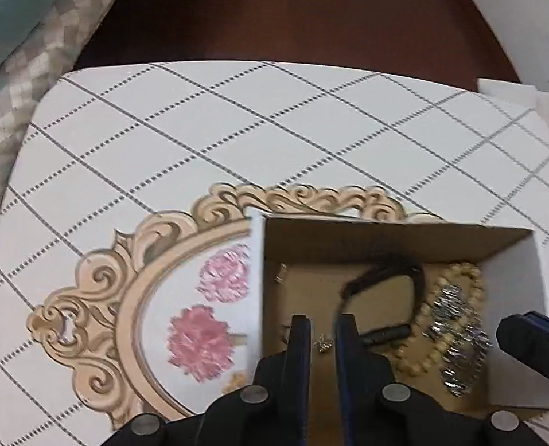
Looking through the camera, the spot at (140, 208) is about 9.8 in away.
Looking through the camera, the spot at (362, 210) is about 10.1 in away.
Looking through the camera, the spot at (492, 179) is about 10.9 in away.
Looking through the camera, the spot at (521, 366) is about 6.9 in away.
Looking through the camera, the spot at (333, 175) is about 10.5 in away.
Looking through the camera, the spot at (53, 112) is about 10.9 in away.
